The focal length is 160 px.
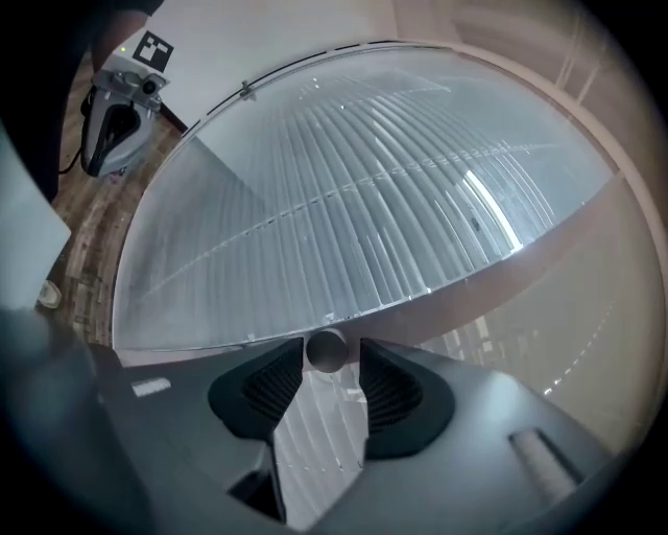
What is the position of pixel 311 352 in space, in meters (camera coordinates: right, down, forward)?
(-0.013, 0.062, 0.099)

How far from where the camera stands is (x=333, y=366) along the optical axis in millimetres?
94

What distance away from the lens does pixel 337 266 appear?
15.9 centimetres

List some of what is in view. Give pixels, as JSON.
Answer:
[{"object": "small round knob", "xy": [327, 350]}]

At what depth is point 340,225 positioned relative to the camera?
17.4cm

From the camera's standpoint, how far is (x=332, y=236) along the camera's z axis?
0.563 feet

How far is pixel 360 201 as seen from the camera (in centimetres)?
17.8

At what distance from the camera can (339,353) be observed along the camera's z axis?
0.10 metres

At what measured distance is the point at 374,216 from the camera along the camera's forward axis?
0.17 meters

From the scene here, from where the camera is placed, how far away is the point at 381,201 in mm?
174

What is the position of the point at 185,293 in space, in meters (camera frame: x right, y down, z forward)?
(-0.258, 0.056, 0.218)
